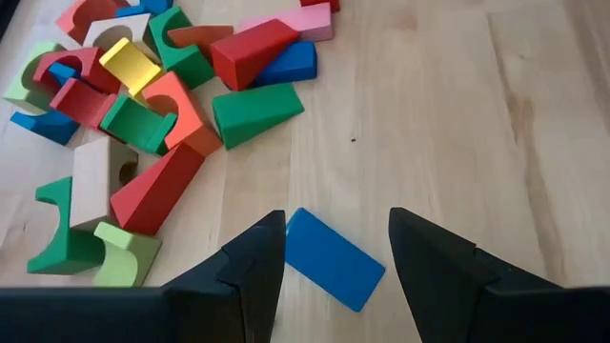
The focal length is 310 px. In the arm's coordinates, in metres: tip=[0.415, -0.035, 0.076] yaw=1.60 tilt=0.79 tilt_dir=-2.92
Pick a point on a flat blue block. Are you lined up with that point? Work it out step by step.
Flat blue block: at (334, 257)
Spot straight below the gripper: (350, 259)
Gap right in the picture ≈ -0.009 m
Gap up in the picture ≈ 0.001 m
Picture right, in the arm's axes = (cos(yaw), sin(yaw)) = (cos(1.60), sin(1.60)) = (-0.029, 1.000)
Picture up, in the arm's axes = (-sin(yaw), cos(yaw)) = (-1.000, -0.029)
Move = gap right × picture right + gap up × picture up = -0.009 × (-0.029, 1.000) + 0.001 × (-1.000, -0.029) = (-0.001, -0.009) m
New position = tip + move = (0.415, -0.035) + (-0.001, -0.009) = (0.414, -0.044) m
Length of the move = √((-0.001)² + (-0.009)²) = 0.009 m
Lined up (within 0.02 m)? 0.009 < 0.02, so yes
